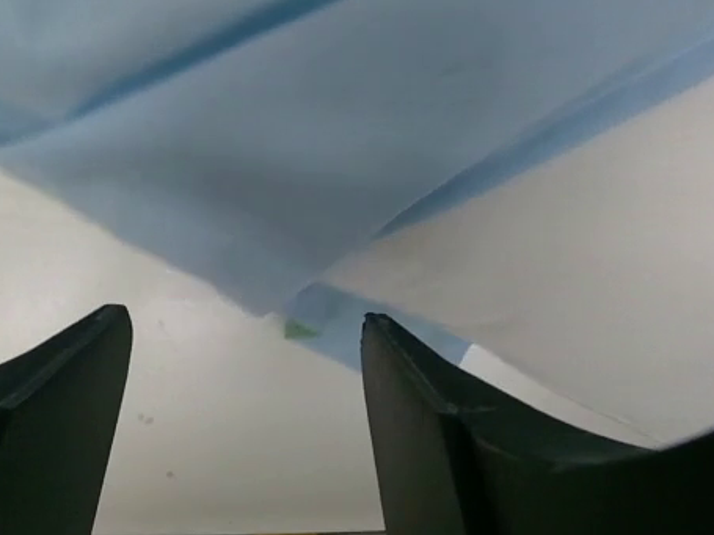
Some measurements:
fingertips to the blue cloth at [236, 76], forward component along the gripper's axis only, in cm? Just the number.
15.6
